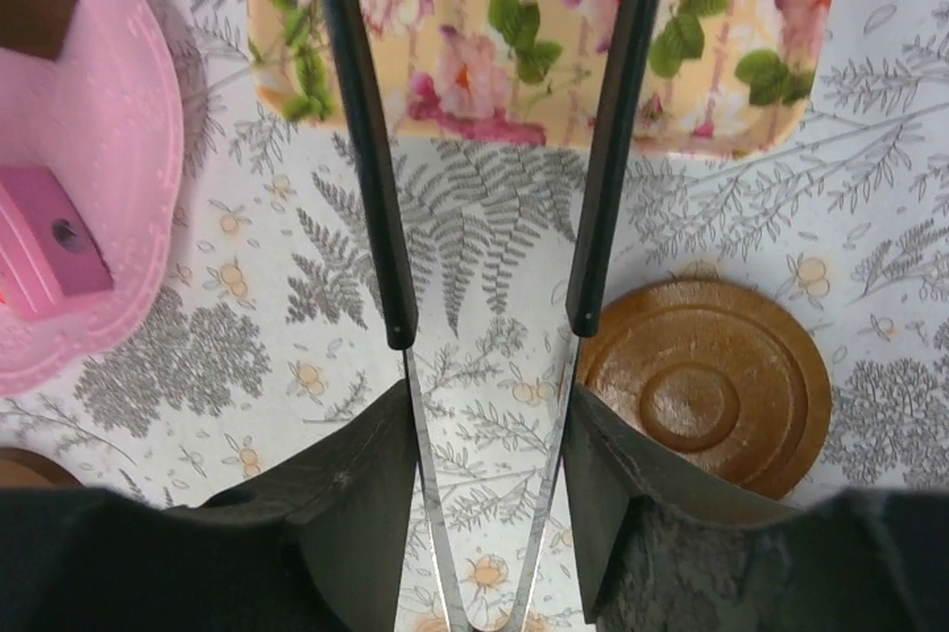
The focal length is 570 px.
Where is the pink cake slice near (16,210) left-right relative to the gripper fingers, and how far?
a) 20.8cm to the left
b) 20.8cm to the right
a

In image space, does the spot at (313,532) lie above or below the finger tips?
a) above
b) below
b

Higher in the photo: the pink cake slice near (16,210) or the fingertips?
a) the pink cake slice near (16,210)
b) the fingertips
a

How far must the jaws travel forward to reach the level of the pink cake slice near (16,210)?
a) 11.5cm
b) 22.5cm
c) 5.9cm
a

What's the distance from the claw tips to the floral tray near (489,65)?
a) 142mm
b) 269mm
a

